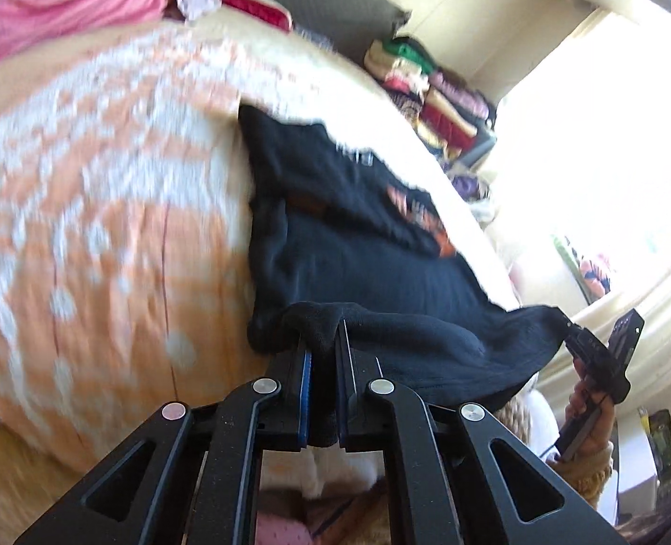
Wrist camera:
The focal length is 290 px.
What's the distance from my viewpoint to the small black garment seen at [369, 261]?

~29 centimeters.

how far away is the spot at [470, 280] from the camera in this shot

~45 centimeters.

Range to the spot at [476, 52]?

~194 centimeters.

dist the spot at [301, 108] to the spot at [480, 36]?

~269 centimeters.

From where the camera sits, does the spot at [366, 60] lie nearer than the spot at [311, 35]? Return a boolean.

False

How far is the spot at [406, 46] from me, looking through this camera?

~145 centimeters.

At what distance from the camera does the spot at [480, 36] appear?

~179 centimeters.

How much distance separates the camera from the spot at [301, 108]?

~48 centimeters.

